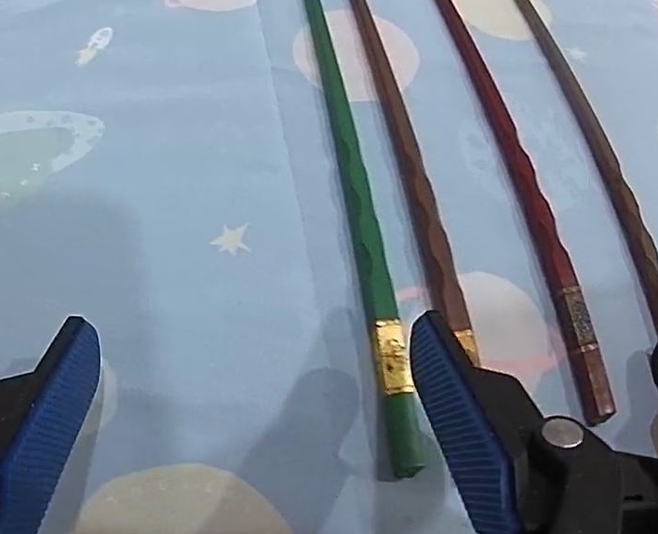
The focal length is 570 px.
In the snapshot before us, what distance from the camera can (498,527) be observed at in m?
0.077

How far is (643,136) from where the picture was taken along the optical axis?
20.2 cm

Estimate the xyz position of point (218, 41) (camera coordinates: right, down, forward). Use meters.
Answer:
(-0.039, -0.081, 0.192)

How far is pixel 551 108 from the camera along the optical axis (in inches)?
7.87

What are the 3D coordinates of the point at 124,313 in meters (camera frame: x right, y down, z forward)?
(-0.052, 0.013, 0.142)

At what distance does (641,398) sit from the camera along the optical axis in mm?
151

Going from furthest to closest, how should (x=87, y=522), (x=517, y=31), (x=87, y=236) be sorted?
(x=517, y=31) → (x=87, y=236) → (x=87, y=522)

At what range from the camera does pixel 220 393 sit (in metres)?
0.137

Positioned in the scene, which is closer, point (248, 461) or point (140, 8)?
point (248, 461)

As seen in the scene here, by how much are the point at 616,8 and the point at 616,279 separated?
161 mm

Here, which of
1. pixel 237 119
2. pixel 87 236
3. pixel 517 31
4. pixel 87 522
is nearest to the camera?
pixel 87 522

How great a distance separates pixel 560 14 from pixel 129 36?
19.0cm

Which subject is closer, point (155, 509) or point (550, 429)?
point (550, 429)

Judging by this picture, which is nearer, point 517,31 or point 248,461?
point 248,461

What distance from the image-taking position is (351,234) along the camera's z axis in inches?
6.39

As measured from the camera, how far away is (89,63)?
17.8 cm

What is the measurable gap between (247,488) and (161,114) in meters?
0.116

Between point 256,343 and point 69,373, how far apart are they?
0.177ft

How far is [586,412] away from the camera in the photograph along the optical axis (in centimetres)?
14.6

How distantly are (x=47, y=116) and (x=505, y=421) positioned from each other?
0.161 m

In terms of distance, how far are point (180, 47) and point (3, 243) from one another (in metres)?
0.094

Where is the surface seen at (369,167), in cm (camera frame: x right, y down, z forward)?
(1.3, -3.0, 17.4)

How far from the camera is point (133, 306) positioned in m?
0.143
